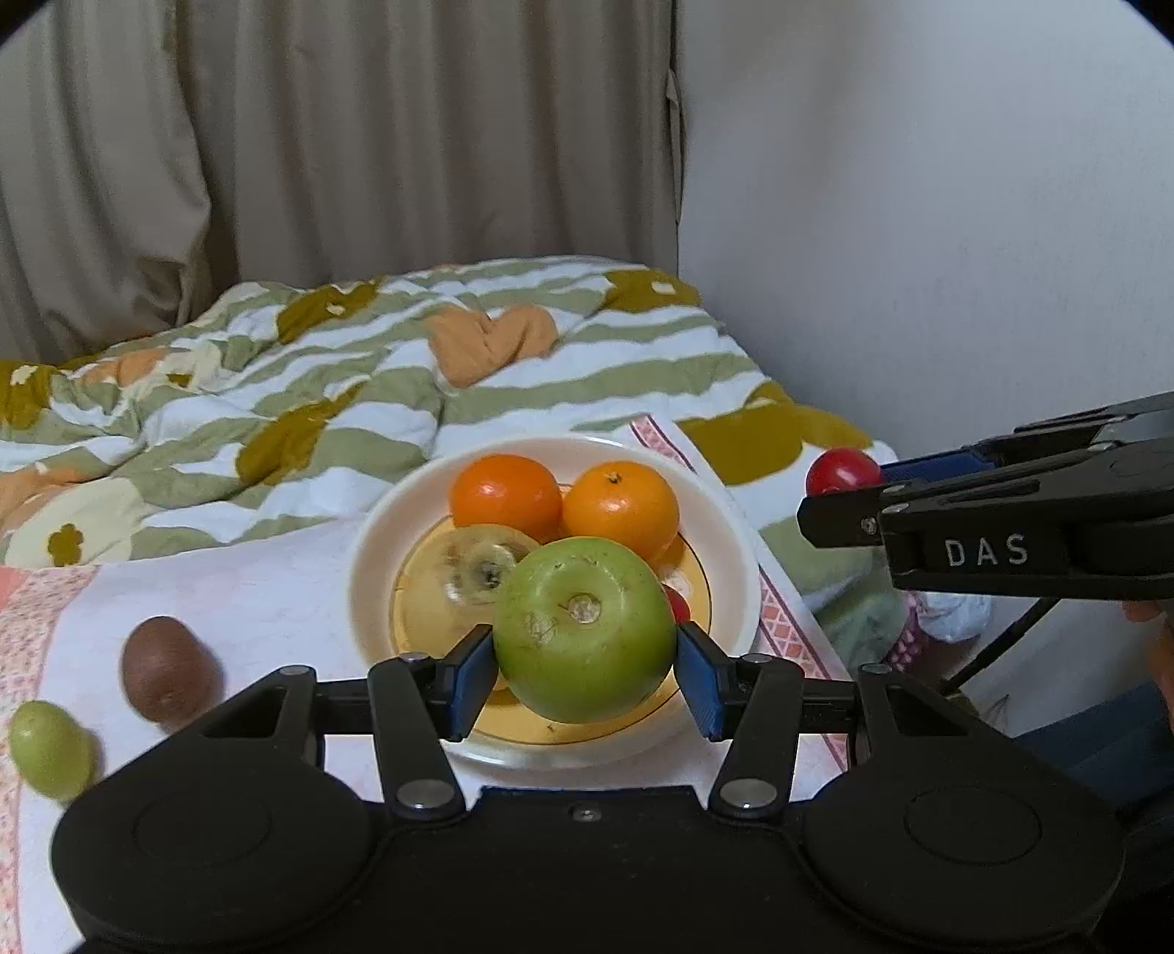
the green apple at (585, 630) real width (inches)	2
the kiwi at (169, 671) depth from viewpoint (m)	0.20
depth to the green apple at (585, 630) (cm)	13
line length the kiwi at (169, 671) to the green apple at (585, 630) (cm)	22
